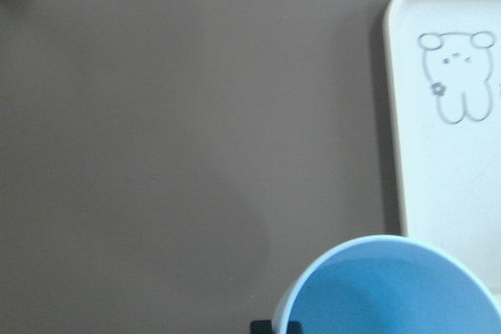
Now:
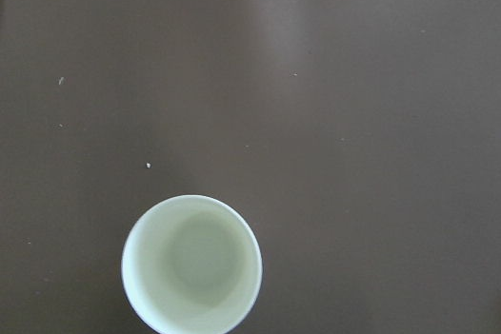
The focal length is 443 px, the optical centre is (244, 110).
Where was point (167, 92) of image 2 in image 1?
out of view
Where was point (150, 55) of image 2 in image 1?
out of view
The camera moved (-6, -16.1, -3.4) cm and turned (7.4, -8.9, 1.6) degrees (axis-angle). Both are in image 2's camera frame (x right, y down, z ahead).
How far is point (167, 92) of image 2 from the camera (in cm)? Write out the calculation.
Same point in image 1: out of view, so can't triangulate
Depth ≈ 36.1 cm
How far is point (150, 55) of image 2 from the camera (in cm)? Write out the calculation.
Same point in image 1: out of view, so can't triangulate
Depth ≈ 37.0 cm
